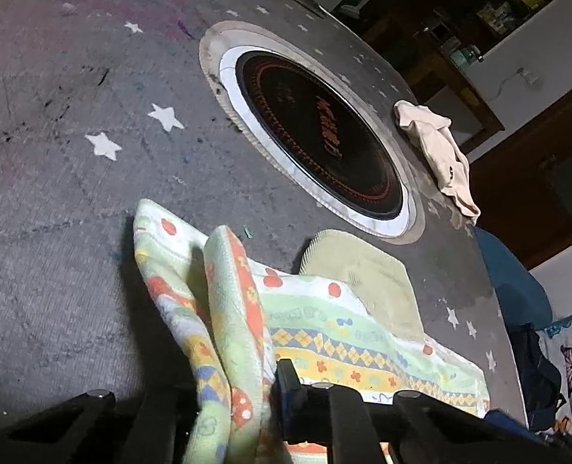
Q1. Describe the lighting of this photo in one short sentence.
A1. The lighting is fairly soft and dim, with darker areas along the bottom and right side.

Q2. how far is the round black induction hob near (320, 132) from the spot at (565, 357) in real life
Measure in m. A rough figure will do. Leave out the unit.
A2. 1.52

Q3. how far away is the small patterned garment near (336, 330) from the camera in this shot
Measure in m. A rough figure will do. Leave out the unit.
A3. 0.20

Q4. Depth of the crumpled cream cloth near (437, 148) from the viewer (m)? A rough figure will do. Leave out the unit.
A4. 0.57

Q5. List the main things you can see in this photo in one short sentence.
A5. A pastel patterned cloth, a beige piece of fabric, a crumpled pale cloth and a round black disc with a pale rim are on a grey surface with white stars, with dark gripper parts at the bottom edge.

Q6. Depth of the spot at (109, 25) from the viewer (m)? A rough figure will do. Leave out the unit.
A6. 0.26

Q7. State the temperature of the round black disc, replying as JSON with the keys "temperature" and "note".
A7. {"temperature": null, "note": "The temperature of the disc can't be told from a photo."}

